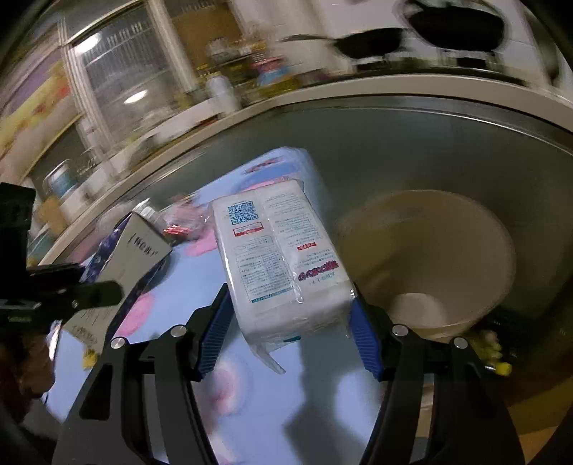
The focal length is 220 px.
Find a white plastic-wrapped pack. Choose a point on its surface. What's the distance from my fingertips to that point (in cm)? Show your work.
Where the fingertips would meet: at (290, 294), depth: about 12.9 cm
White plastic-wrapped pack: at (289, 283), depth: about 9.5 cm
Forward = object depth - fingertip depth = 9.5 - 12.9 = -3.4 cm
Right of the fingertips: about -0.1 cm
Down from the fingertips: about -1.5 cm
Straight-line distance = sqrt(forward^2 + right^2 + down^2) = sqrt((-3.4)^2 + (-0.1)^2 + (-1.5)^2) = 3.7 cm
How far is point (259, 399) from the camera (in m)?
0.131
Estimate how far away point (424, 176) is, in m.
0.450
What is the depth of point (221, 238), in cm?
11.0
